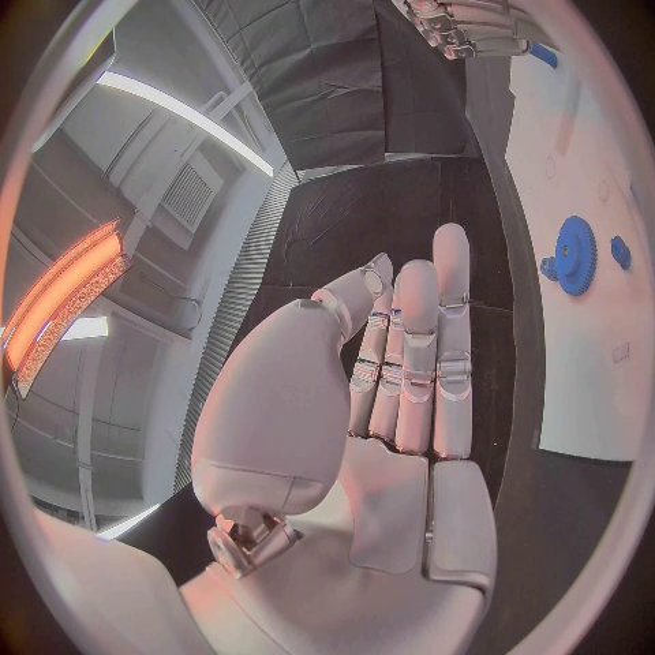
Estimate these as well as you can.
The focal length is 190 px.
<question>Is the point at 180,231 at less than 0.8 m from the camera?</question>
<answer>No.</answer>
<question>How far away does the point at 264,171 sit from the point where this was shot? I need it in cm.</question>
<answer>About 187.9 cm.</answer>
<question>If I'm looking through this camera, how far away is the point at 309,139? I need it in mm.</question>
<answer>About 1032 mm.</answer>
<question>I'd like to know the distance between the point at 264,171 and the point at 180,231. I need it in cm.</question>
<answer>About 113.1 cm.</answer>
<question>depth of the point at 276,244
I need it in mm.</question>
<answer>About 1490 mm.</answer>
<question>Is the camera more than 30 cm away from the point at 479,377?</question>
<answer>Yes.</answer>
